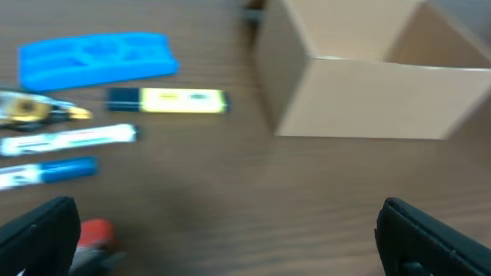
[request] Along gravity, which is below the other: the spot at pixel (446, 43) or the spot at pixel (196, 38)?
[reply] the spot at pixel (196, 38)
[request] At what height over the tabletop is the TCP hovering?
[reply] 5.6 inches
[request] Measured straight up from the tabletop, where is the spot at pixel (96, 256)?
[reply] 0.6 inches
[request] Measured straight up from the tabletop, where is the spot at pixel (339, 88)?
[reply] 2.7 inches
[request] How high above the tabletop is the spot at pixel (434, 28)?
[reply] 3.2 inches
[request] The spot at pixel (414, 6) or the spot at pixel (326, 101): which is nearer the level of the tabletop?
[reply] the spot at pixel (326, 101)
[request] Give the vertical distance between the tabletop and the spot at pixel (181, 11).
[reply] 0.0 inches
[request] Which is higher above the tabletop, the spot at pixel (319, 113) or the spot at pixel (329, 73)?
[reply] the spot at pixel (329, 73)
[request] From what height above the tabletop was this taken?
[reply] 9.1 inches
